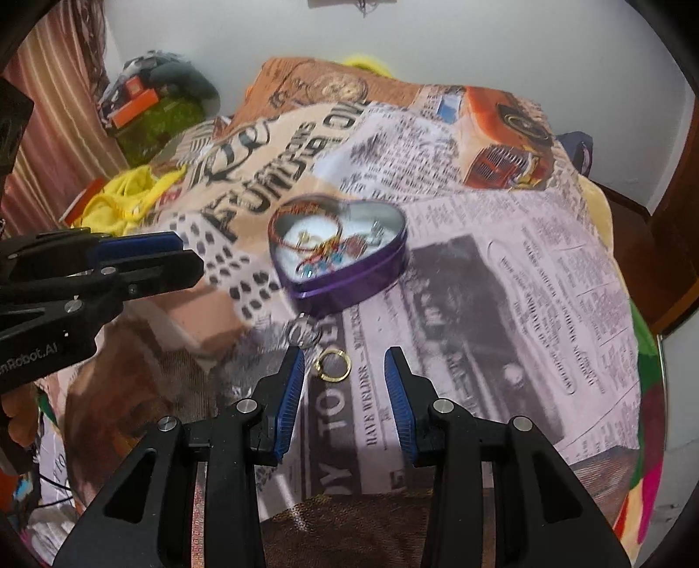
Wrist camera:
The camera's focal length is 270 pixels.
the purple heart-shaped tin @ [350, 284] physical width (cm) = 9.0
